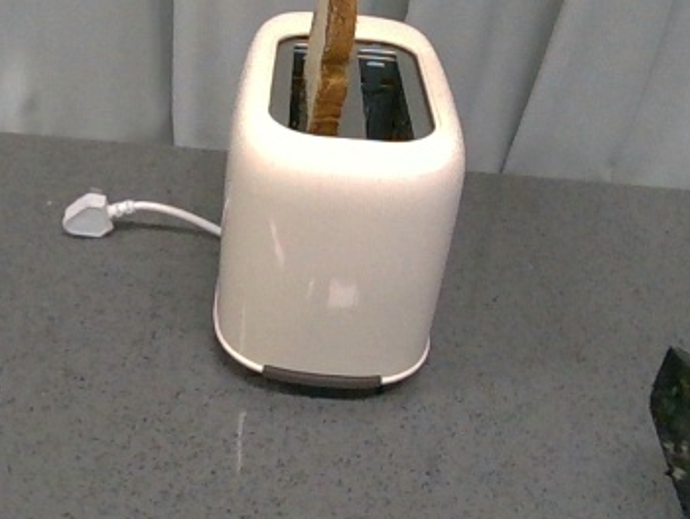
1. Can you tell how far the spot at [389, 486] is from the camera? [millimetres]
About 440 mm from the camera.
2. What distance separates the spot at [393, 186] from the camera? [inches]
About 15.8 in.
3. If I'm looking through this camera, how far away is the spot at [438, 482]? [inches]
Roughly 17.6 in from the viewpoint.
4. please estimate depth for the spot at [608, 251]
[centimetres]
About 65.9 cm.
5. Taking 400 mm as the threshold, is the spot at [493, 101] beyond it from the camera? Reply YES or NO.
YES
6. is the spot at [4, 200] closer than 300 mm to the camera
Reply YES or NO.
NO
